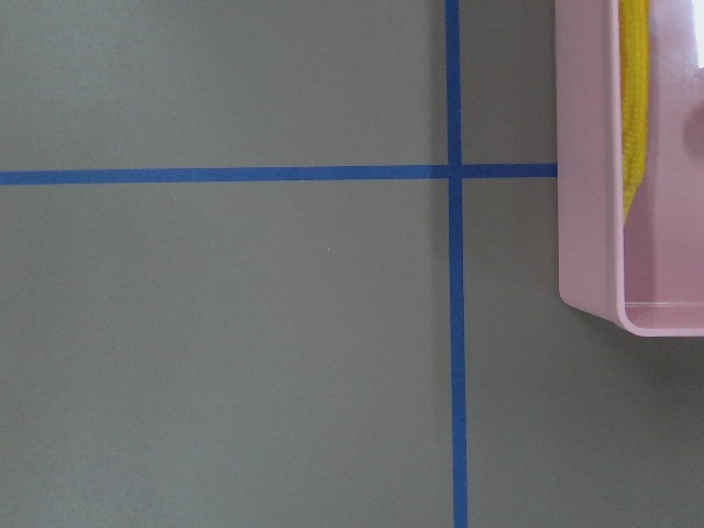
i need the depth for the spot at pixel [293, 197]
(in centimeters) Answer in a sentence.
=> The depth of the spot at pixel [293, 197] is 36.8cm.
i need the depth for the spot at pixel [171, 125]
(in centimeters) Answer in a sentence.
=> The depth of the spot at pixel [171, 125] is 36.9cm.
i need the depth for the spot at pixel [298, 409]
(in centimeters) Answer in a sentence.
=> The depth of the spot at pixel [298, 409] is 36.6cm.
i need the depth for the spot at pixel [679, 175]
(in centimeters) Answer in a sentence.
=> The depth of the spot at pixel [679, 175] is 36.2cm.
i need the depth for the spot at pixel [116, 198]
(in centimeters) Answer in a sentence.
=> The depth of the spot at pixel [116, 198] is 36.8cm.
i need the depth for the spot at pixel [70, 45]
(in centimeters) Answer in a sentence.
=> The depth of the spot at pixel [70, 45] is 37.0cm.
